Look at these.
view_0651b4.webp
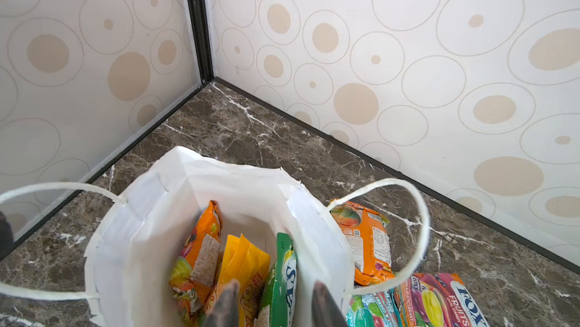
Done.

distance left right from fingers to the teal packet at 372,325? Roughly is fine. right by 155 mm
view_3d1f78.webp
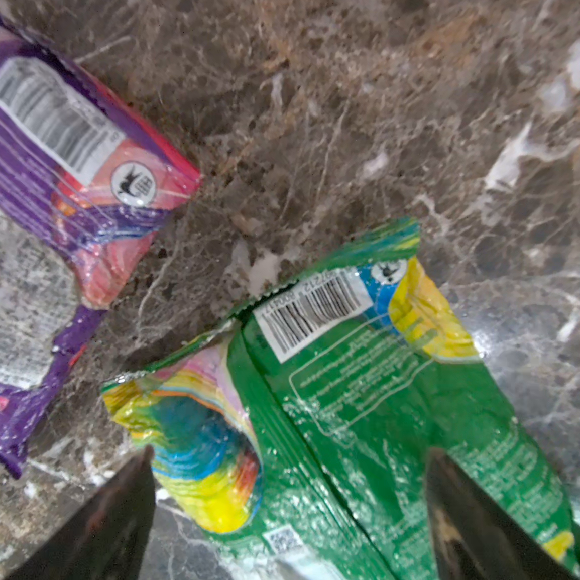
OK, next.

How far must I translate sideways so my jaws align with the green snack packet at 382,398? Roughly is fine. right by 28 mm
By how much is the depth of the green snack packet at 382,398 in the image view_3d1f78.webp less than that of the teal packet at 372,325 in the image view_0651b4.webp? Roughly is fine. 288 mm
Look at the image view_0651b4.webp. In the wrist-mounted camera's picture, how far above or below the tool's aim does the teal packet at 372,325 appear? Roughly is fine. down by 305 mm
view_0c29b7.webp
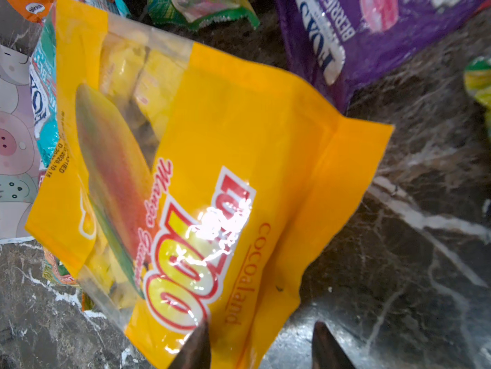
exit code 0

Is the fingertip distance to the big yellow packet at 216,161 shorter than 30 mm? no
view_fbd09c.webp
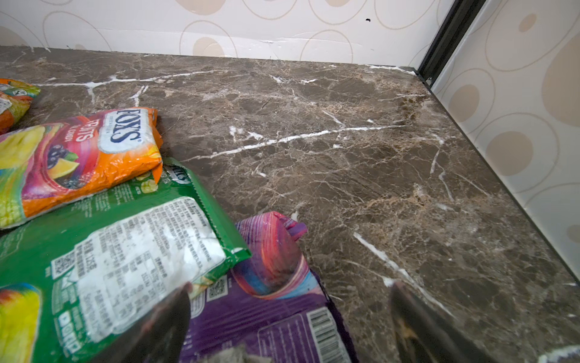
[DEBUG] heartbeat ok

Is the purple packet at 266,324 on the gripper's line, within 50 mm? yes
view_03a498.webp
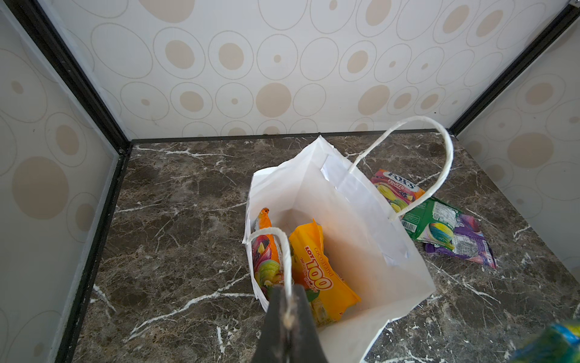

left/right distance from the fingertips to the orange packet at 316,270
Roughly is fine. right by 47 mm
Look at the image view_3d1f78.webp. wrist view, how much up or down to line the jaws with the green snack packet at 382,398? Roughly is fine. up by 15 mm
